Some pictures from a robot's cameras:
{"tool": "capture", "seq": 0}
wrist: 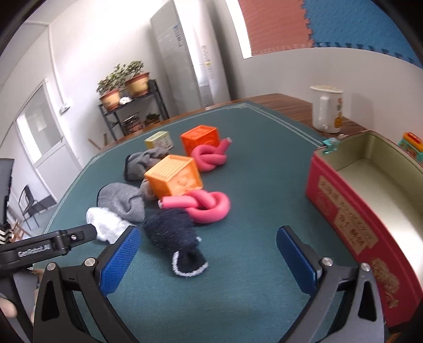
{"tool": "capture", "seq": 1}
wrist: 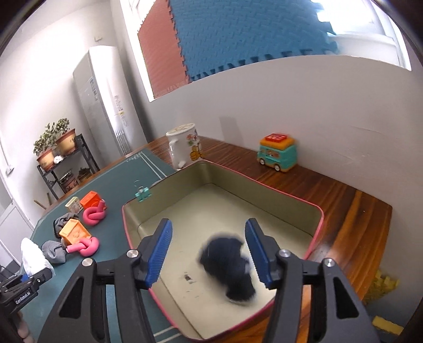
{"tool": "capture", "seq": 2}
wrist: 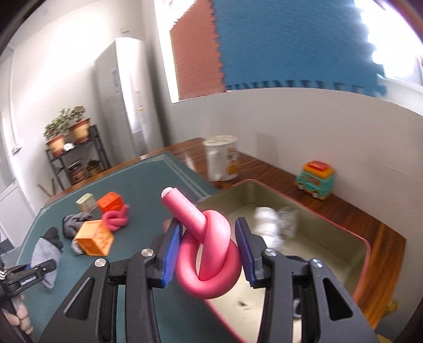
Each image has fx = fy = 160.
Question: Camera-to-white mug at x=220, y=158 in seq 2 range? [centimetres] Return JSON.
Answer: {"estimate_cm": 39.1}

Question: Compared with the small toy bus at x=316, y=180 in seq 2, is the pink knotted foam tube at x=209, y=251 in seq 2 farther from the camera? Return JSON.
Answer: {"estimate": false}

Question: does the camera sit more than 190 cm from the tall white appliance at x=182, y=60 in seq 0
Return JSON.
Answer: {"estimate": false}

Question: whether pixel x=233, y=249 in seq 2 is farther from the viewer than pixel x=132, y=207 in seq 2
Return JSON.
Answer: {"estimate": false}

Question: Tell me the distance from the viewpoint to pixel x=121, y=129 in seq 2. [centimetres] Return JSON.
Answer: {"estimate_cm": 125.8}

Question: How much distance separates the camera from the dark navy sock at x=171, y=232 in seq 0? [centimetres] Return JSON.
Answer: {"estimate_cm": 14.7}

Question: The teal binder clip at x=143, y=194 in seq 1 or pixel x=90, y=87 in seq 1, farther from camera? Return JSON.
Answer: {"estimate": "pixel x=90, y=87 in seq 1"}

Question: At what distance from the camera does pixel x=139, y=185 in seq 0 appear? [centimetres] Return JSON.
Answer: {"estimate_cm": 30.5}

